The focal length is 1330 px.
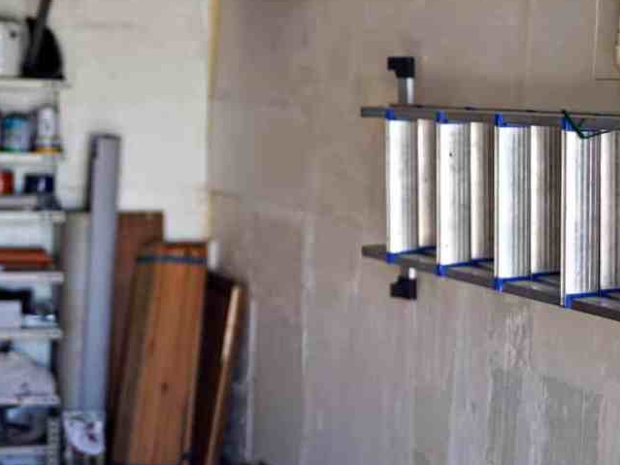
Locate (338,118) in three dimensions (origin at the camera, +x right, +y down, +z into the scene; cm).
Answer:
(9, -38, 444)

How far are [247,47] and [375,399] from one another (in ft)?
5.89

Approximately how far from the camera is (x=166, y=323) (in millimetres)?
5414

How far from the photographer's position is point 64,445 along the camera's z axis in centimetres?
546

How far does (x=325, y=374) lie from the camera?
4.60 meters

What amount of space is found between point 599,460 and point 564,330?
32 cm

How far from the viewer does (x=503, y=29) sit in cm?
339

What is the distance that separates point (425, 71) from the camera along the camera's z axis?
3810mm

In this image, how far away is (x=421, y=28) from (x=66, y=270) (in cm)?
226

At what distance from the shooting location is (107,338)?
219 inches

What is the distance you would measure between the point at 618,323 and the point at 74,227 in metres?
3.10

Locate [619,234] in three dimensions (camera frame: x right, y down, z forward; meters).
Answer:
(0.63, 0.00, 2.74)

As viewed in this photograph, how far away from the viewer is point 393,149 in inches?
138

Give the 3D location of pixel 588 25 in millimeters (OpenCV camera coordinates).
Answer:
(624, -464, 3023)

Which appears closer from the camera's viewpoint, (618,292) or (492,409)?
(618,292)

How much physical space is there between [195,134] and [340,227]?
1624 mm

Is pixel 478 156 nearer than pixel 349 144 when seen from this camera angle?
Yes

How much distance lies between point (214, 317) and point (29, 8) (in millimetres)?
1514

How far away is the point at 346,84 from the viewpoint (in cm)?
438

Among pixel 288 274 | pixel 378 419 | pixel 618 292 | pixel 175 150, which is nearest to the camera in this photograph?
pixel 618 292

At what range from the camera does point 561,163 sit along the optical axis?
284 cm

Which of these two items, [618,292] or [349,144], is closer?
[618,292]

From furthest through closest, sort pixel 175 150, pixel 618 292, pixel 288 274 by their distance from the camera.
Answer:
pixel 175 150
pixel 288 274
pixel 618 292
